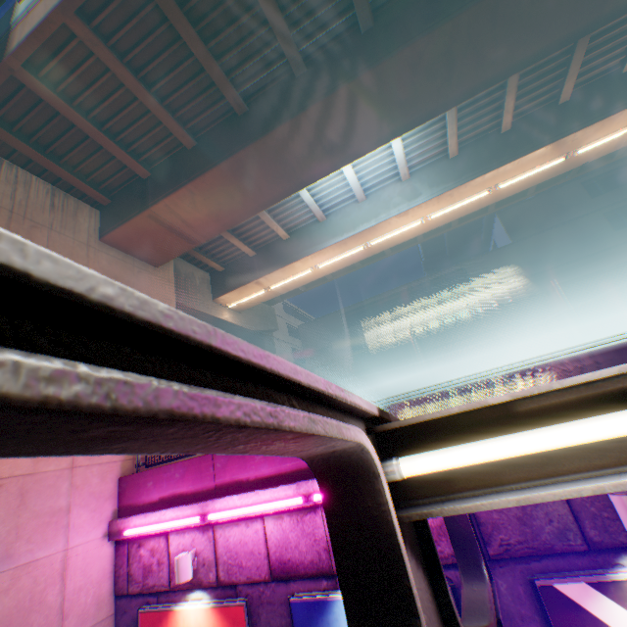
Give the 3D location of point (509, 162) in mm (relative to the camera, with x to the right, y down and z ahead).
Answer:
(6569, -5062, 10484)

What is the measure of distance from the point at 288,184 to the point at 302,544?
869 cm

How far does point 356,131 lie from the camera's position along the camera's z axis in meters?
8.12

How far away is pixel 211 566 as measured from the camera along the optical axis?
604 centimetres

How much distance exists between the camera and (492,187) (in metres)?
11.5

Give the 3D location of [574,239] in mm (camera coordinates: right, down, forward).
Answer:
(19155, -5427, 23000)

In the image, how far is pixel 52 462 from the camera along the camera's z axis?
6617mm

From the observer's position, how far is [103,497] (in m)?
7.25

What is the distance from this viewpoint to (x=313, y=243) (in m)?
12.9

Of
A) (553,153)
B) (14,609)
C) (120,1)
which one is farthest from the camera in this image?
(553,153)

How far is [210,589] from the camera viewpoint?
597cm

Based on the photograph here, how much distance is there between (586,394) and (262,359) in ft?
4.83

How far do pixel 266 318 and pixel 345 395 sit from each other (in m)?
17.6

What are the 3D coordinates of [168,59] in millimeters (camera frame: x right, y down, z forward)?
(-3372, -5933, 7316)

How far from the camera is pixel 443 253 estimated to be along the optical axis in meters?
51.3

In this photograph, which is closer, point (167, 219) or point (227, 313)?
point (167, 219)

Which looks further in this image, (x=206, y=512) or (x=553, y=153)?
(x=553, y=153)

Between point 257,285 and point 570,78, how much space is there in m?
12.8

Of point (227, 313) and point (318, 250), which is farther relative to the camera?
point (227, 313)

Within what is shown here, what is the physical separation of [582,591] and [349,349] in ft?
79.1

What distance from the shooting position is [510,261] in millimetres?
24391

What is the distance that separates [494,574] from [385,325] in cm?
2326

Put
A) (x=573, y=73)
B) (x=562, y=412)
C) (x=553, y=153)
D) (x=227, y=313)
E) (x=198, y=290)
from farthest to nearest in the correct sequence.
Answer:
(x=227, y=313)
(x=198, y=290)
(x=553, y=153)
(x=573, y=73)
(x=562, y=412)
